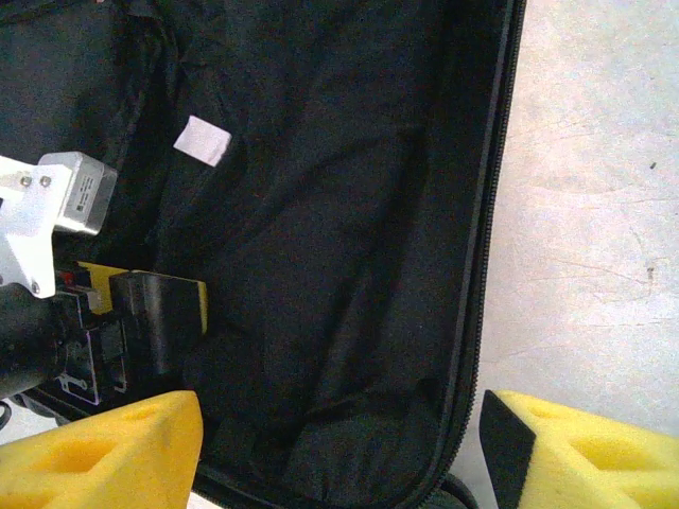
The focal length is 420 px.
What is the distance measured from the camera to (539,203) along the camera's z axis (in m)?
0.262

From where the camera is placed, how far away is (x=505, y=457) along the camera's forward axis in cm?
8.2

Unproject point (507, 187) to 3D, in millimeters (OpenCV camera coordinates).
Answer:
(113, -45, 272)

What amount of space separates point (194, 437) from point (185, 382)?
0.186 m

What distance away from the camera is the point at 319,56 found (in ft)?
1.003

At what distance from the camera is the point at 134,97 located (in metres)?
0.352

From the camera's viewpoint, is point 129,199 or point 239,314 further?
point 129,199

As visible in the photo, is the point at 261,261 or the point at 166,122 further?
the point at 166,122

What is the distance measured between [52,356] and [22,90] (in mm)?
301

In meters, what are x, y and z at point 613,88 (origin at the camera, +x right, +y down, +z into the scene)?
(0.175, -0.105, 0.258)

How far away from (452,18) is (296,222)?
0.172 m

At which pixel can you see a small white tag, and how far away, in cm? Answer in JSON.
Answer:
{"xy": [202, 140], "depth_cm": 35.4}

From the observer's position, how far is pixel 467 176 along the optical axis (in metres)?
0.265

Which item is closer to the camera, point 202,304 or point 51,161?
point 51,161

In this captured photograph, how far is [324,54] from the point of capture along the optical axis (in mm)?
304

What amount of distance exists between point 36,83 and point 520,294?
0.437m

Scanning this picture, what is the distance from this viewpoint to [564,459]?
0.063 meters

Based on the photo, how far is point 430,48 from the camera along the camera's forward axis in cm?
27.3
